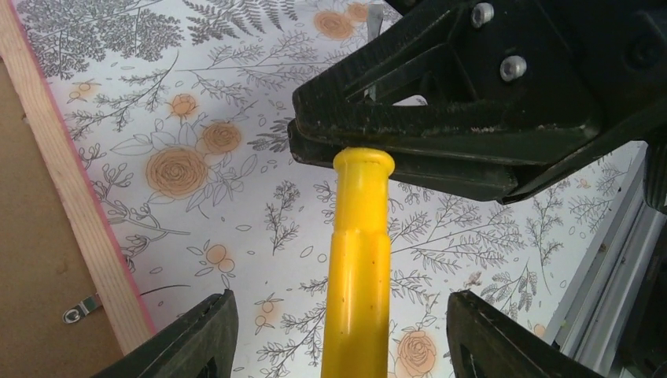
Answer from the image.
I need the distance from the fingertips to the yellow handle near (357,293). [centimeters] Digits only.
1.0
